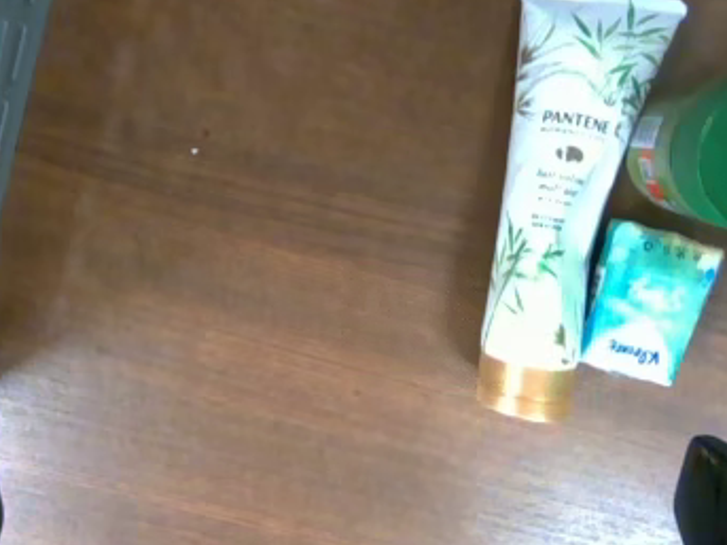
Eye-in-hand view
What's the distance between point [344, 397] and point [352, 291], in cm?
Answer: Approximately 6.1 cm
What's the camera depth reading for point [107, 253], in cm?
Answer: Approximately 37.5 cm
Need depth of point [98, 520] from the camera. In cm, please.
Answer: Approximately 40.7 cm
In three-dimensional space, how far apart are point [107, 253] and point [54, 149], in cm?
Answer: Approximately 6.3 cm
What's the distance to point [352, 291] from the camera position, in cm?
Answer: Approximately 37.7 cm
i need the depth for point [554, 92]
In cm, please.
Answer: Approximately 32.5 cm
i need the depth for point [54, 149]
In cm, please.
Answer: Approximately 36.3 cm
